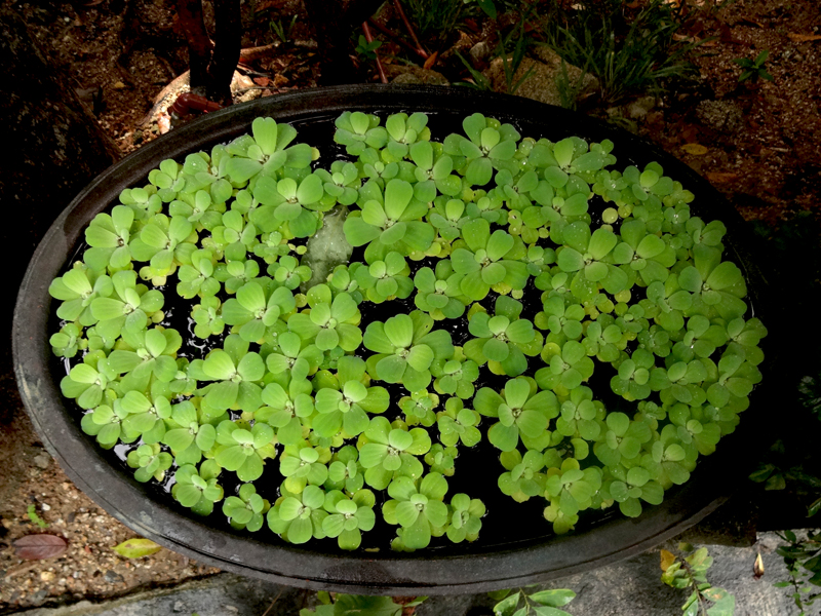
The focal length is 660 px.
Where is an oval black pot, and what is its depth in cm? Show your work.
Pixel: (361, 563)
Edge pixels: (12, 337), (756, 414)
Size in pixels = sqrt((756 - 12)^2 + (414 - 337)^2) = 748 px
Actual size ≈ 65.9 cm
Depth = focal length * actual size / size in pixels = 660 * 65.9 / 748 = 58.1 cm
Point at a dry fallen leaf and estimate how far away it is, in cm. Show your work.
Pixel: (39, 546)
Edge pixels: (14, 548), (67, 545)
Size in pixels = sqrt((67 - 14)^2 + (548 - 545)^2) = 53 px
Actual size ≈ 6.2 cm
Depth = focal length * actual size / size in pixels = 660 * 6.2 / 53 = 77.2 cm
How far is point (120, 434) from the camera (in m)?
0.594
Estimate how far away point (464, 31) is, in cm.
115.5
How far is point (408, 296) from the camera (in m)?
0.637
